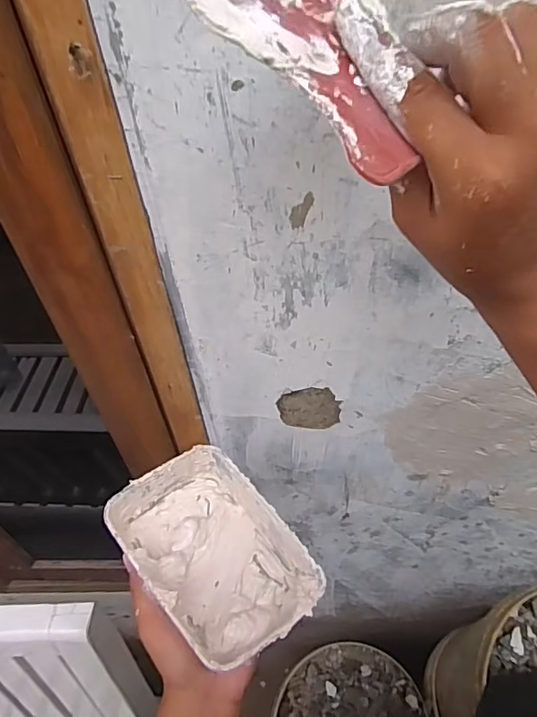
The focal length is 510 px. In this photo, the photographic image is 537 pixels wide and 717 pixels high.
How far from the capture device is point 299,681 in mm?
1007

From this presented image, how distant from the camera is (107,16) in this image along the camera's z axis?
29.5 centimetres

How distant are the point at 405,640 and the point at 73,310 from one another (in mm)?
1082

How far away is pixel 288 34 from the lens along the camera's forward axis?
0.199 meters

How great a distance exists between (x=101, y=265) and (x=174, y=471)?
0.612 feet

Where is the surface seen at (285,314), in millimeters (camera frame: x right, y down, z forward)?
(16, -37, 448)

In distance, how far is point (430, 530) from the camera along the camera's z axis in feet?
2.472

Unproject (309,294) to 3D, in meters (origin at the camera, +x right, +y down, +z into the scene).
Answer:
(0.035, -0.052, 0.432)

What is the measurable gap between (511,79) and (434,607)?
1086 millimetres

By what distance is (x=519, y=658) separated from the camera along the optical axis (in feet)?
2.312

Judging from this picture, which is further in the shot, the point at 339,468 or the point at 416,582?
the point at 416,582

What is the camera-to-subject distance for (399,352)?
47.9cm

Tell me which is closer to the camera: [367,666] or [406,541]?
[406,541]

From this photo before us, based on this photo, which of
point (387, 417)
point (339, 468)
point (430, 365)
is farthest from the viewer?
point (339, 468)

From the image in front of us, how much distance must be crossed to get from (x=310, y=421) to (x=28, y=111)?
1.224ft

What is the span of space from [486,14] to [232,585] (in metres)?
0.407

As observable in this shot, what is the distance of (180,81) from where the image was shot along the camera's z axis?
31.6 centimetres

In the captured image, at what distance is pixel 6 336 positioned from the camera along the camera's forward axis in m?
1.623

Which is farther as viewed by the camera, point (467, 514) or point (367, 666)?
point (367, 666)

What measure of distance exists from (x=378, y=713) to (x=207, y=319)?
0.907 m

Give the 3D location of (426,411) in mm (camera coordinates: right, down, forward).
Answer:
(172, 58, 541)

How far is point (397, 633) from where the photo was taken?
1134 millimetres

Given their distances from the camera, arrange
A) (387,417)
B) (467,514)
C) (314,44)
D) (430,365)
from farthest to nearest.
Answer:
1. (467,514)
2. (387,417)
3. (430,365)
4. (314,44)
